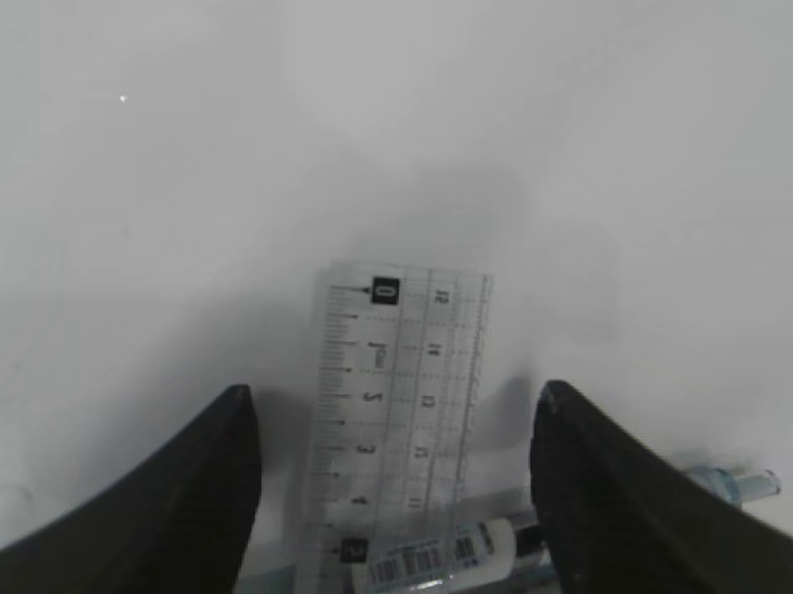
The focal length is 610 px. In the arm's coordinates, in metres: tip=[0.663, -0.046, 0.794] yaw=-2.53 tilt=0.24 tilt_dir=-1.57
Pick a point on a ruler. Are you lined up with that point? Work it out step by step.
Ruler: at (403, 410)
Spot straight below the gripper: (391, 397)
Offset right in the image ≈ 0.002 m
Offset up in the image ≈ -0.003 m
Image right, in the arm's axes = (cos(yaw), sin(yaw)) = (cos(-2.53), sin(-2.53)) = (-0.819, -0.574)
Image up, in the arm's axes = (-sin(yaw), cos(yaw)) = (0.574, -0.819)
Move = offset right * image right + offset up * image up = 0.002 * (-0.819, -0.574) + (-0.003) * (0.574, -0.819) = (-0.003, 0.001) m
Target = tip + move = (0.663, -0.046) + (-0.003, 0.001) = (0.660, -0.045) m
Length of the move = sqrt((-0.003)^2 + 0.001^2) = 0.003 m
Lined up (within 0.02 m)? 0.003 < 0.02, so yes
